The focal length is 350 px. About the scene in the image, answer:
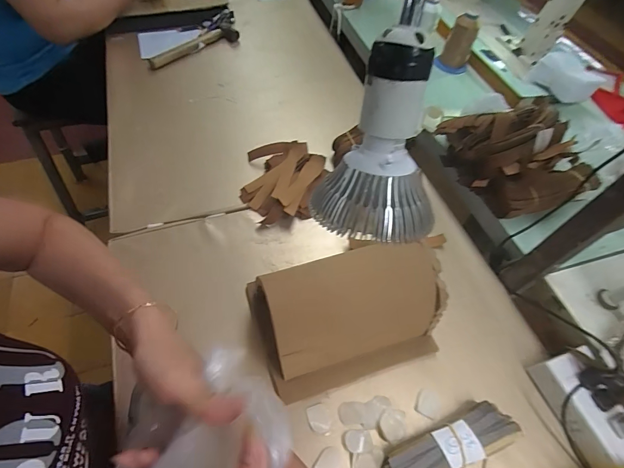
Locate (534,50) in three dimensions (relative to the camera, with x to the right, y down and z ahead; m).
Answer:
(0.459, -0.381, 0.744)

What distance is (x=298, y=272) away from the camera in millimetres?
410

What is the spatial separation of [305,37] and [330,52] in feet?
0.23

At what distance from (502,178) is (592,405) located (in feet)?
0.98

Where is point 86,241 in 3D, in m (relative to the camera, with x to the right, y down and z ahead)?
(-0.225, 0.008, 0.342)

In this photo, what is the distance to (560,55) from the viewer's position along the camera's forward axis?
0.67m

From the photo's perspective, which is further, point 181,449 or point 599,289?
point 599,289

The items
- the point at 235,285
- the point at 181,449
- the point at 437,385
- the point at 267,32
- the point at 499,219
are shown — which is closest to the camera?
the point at 181,449

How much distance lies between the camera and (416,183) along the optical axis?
23.8 centimetres

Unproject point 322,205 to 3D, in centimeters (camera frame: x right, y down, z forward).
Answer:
(0.7, -2.0, 24.9)

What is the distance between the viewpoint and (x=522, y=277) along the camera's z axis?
0.49 meters

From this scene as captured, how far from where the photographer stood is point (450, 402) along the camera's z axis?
0.43 metres

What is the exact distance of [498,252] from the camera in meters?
0.54

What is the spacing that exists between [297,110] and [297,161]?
0.17 meters

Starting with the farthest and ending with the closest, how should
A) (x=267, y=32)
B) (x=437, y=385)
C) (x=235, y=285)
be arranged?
(x=267, y=32), (x=235, y=285), (x=437, y=385)

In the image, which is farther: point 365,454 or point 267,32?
point 267,32

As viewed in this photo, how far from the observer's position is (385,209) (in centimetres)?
23.0

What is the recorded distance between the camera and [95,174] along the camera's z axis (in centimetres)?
131.9

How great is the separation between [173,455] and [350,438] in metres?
0.23

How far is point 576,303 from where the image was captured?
48.3cm

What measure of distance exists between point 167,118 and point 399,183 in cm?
58.1

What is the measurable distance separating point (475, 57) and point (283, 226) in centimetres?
54.1

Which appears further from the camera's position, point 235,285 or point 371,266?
point 235,285
